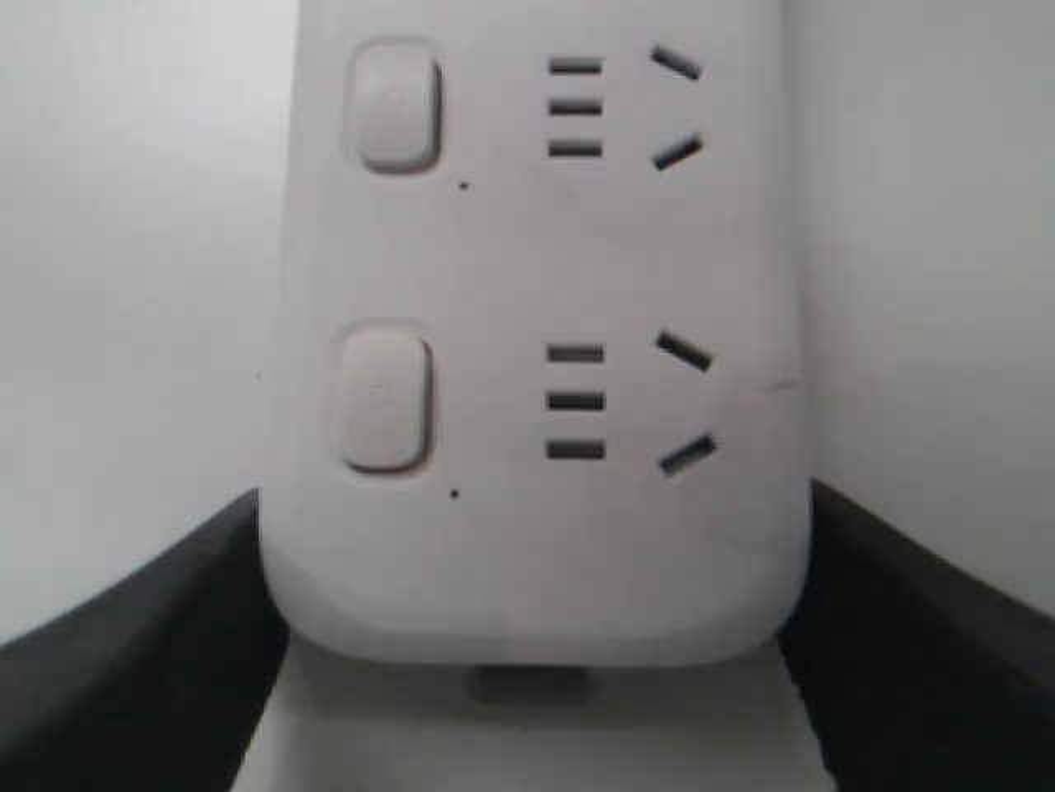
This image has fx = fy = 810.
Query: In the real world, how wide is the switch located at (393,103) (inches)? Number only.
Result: 0.5
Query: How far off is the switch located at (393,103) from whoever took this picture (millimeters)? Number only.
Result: 118
